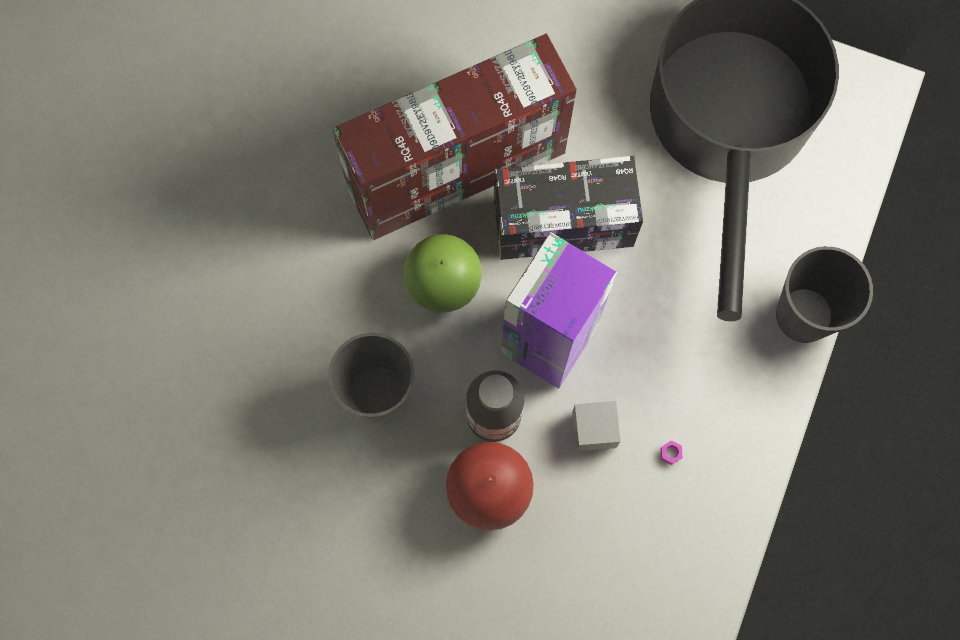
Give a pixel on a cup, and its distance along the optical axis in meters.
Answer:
(823, 294), 1.382 meters

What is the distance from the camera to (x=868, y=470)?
204.8cm

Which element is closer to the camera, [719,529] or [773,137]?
[719,529]

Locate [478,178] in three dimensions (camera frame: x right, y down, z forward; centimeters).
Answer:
(-0.1, -13.6, 137.2)

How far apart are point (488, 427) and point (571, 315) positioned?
0.520 feet

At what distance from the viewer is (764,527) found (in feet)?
4.381

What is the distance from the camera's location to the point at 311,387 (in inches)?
53.74

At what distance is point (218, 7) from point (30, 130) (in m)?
0.226

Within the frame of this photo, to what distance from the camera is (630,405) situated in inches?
53.66

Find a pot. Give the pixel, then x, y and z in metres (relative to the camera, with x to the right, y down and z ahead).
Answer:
(743, 100), at (0.265, -0.221, 1.436)

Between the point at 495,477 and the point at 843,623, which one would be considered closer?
the point at 495,477

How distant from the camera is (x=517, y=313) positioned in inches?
47.15

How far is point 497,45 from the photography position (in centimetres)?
145.3

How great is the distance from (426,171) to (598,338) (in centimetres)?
24.1

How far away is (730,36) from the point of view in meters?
1.453

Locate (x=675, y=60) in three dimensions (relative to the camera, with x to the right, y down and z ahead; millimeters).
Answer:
(198, -263, 1446)

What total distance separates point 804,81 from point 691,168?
152mm

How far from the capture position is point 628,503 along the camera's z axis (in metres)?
1.340

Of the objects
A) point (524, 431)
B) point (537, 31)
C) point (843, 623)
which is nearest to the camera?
point (524, 431)
